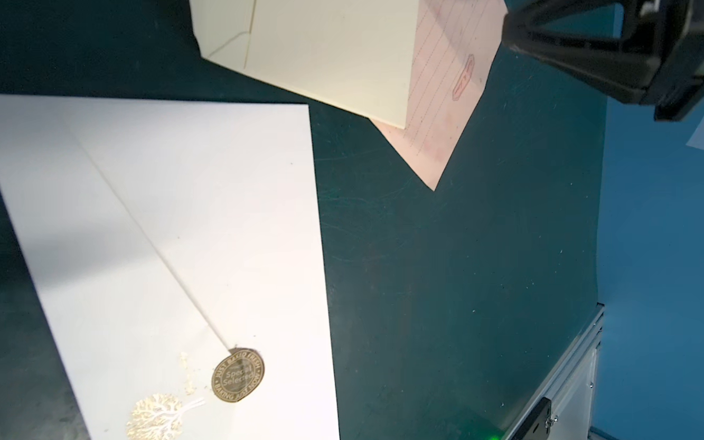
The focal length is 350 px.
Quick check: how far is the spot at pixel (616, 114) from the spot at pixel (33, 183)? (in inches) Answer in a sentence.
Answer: The distance from the spot at pixel (616, 114) to the spot at pixel (33, 183) is 20.8 in.
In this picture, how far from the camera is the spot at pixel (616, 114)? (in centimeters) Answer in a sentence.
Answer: The distance from the camera to the spot at pixel (616, 114) is 41.6 cm.
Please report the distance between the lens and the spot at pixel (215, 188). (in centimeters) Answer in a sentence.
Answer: Relative to the camera, the spot at pixel (215, 188) sits at a depth of 15.5 cm.
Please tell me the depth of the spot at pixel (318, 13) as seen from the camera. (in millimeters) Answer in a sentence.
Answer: In camera coordinates, the spot at pixel (318, 13) has a depth of 173 mm.
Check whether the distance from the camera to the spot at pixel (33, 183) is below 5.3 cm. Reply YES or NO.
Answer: NO.
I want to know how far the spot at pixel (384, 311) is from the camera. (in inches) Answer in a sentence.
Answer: The distance between the lens and the spot at pixel (384, 311) is 8.9 in.
